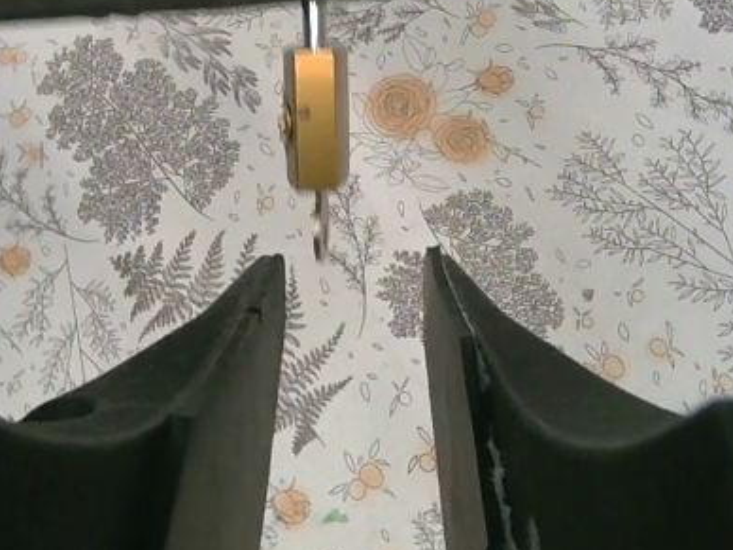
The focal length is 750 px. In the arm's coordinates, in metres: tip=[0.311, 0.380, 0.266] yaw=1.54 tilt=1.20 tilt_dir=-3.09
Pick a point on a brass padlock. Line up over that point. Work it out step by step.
Brass padlock: pixel (316, 68)
Spot straight below the gripper: (456, 364)
Offset right in the picture ≈ -0.001 m
Offset up in the picture ≈ 0.031 m
Picture right, in the arm's axes = (cos(yaw), sin(yaw)) = (cos(1.54), sin(1.54)) = (0.031, 1.000)
Picture up, in the arm's axes = (-sin(yaw), cos(yaw)) = (-1.000, 0.031)
Move = offset right × picture right + offset up × picture up = -0.001 × (0.031, 1.000) + 0.031 × (-1.000, 0.031) = (-0.031, 0.000) m
Target = tip + move = (0.311, 0.380) + (-0.031, 0.000) = (0.280, 0.380) m
Distance to move = √((-0.031)² + 0.000²) = 0.031 m
Lined up to begin with (within 0.02 m)? 0.031 ≥ 0.02, so no
